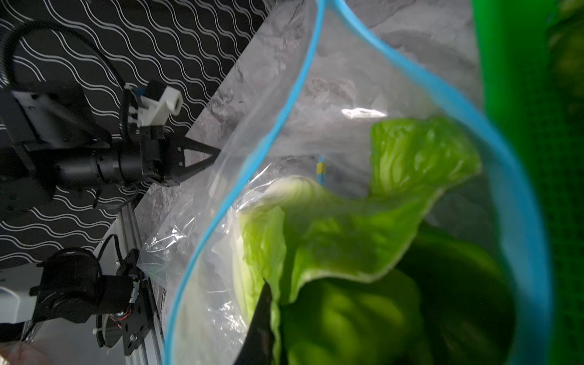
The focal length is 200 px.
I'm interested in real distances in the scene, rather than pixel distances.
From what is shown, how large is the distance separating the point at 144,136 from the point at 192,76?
1.348 feet

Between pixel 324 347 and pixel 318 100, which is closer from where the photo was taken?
pixel 324 347

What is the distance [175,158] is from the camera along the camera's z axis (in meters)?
0.305

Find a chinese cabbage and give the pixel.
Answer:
(347,227)

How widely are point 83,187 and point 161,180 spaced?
0.095 meters

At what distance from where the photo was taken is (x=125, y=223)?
1.883 feet

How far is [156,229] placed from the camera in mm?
478

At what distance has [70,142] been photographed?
0.798ft

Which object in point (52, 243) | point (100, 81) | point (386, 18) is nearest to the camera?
point (386, 18)

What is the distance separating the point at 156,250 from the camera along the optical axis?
0.449 metres

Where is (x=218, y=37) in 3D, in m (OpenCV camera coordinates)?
(-0.193, -0.395, 0.611)

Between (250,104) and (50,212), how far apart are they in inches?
22.67

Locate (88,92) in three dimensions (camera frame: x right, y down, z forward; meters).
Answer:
(-0.461, -0.191, 0.482)

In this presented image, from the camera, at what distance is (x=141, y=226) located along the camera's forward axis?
526mm

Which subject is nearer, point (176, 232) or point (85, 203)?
point (176, 232)

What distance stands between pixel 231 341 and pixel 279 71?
0.465 meters

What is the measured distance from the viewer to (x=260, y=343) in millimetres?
61

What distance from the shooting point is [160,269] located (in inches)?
16.35
